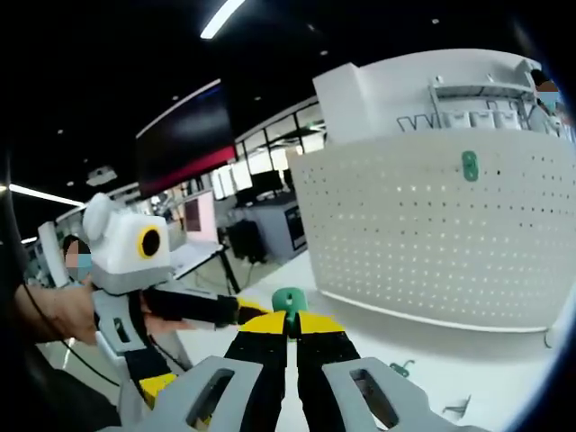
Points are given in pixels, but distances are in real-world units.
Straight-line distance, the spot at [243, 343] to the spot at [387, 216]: 0.31m.
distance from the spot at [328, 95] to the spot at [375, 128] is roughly 0.87m
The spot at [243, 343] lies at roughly 0.07m from the camera.
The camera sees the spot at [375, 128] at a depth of 2.23m.
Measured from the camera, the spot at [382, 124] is 2.26m away.
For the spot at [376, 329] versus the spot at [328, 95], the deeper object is the spot at [328, 95].
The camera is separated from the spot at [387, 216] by 0.31m.
